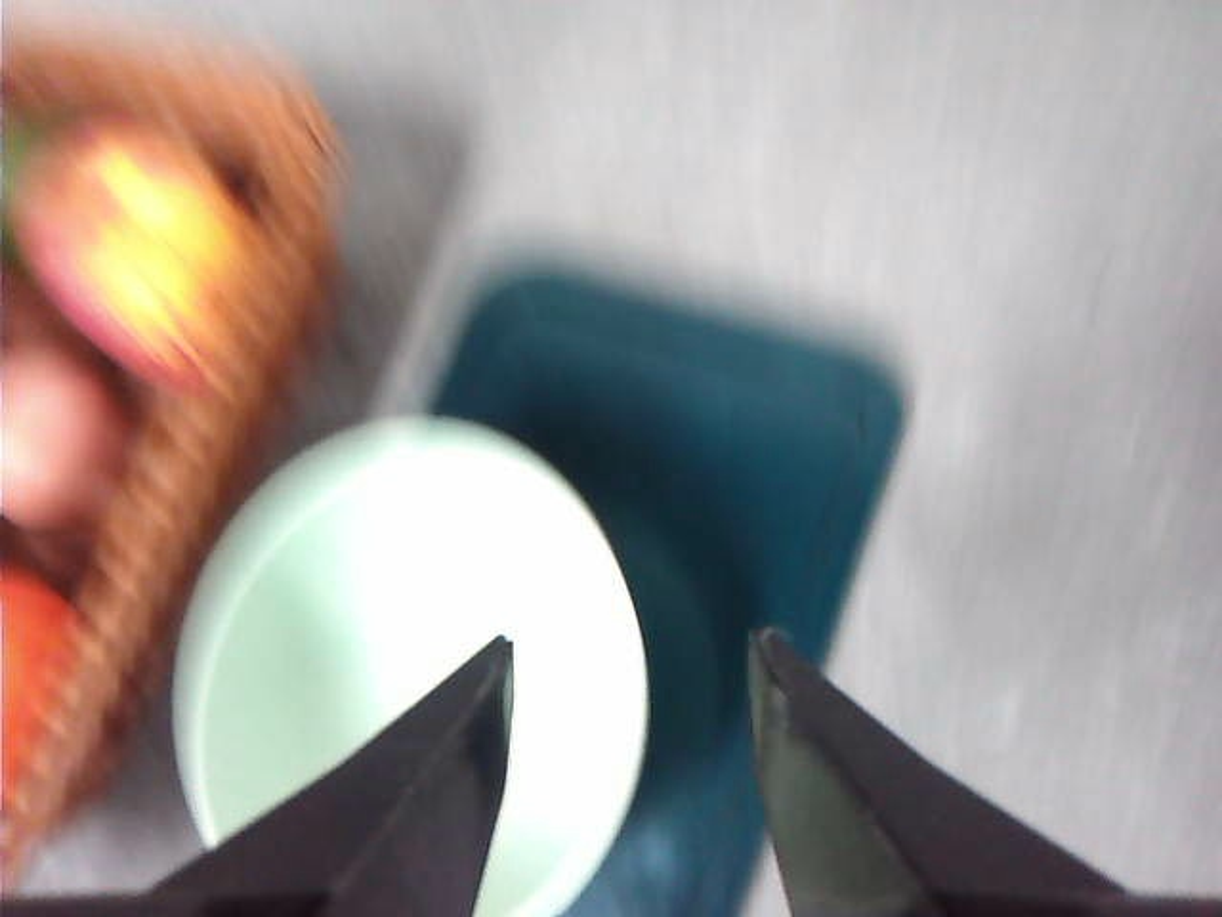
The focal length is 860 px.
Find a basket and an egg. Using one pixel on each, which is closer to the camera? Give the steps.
Basket: pixel (256, 123), depth ≈ 26.9 cm
Egg: pixel (65, 421), depth ≈ 30.0 cm
Comparison: 26.9 < 30.0
Closer to the camera: basket
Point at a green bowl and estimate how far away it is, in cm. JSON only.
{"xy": [413, 539], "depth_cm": 24.5}
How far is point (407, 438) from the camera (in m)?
0.224
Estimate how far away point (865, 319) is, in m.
0.265
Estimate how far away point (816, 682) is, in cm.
10.7
